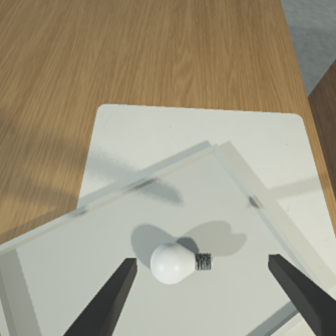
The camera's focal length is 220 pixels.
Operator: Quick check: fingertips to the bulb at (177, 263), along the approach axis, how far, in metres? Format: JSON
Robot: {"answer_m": 0.03}
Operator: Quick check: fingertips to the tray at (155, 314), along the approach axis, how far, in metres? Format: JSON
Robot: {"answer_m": 0.04}
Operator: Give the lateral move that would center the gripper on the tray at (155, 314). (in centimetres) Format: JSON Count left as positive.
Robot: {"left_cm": 4}
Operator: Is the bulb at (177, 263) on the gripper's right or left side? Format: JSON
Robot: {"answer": "left"}
